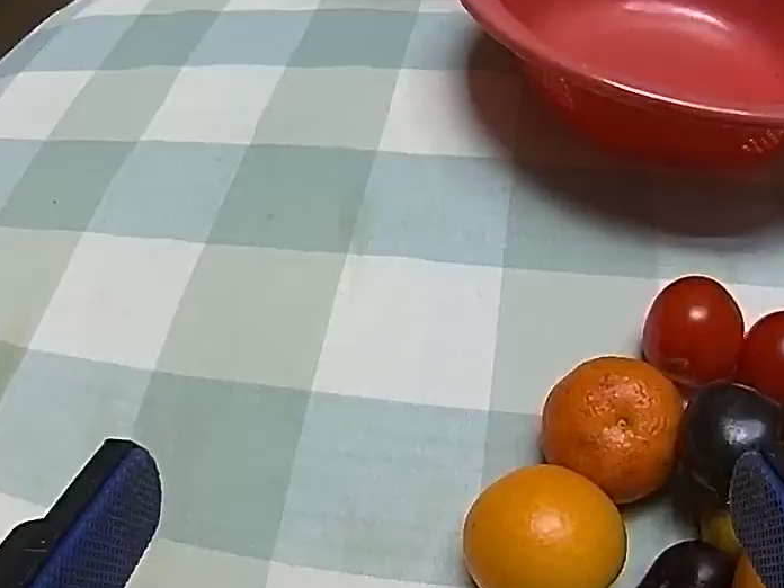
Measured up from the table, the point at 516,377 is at 0 cm.
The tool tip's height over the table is 6 cm.
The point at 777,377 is 2 cm above the table.
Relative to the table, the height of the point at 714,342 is 2 cm.
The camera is 18 cm above the table.
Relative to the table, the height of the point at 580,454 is 2 cm.
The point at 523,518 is 3 cm above the table.
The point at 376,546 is 0 cm above the table.
